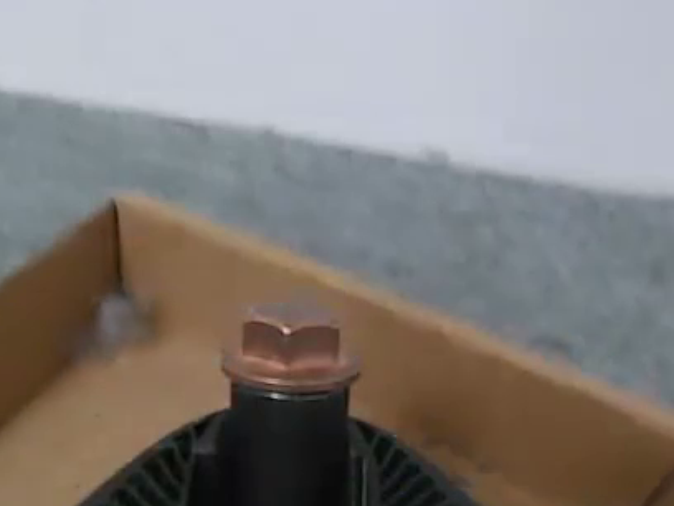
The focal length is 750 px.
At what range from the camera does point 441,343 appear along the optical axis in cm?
22.3

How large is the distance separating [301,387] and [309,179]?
260 mm

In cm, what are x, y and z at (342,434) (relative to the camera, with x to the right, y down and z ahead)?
(0.1, 2.8, 11.7)

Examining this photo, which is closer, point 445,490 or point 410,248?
point 445,490

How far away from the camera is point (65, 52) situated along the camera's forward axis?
38.1 centimetres

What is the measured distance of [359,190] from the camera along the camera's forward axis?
1.183ft

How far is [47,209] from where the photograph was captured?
32.7 cm

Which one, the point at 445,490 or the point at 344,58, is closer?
the point at 445,490

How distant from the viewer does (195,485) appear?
108 millimetres

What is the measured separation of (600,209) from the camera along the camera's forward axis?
14.14 inches

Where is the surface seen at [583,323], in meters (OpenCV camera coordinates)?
(0.099, 0.028, 0.304)

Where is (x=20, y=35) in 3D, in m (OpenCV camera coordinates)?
(-0.162, -0.111, 0.381)

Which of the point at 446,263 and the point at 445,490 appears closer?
the point at 445,490

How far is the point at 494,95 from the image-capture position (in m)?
0.360

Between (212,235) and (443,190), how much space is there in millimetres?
155

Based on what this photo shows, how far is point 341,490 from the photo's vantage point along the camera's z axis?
11.8 cm

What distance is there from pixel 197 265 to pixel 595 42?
0.668 ft

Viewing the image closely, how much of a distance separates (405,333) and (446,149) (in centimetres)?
17.7

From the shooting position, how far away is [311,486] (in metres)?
0.115

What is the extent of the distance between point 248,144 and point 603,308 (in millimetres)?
189

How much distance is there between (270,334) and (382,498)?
30mm
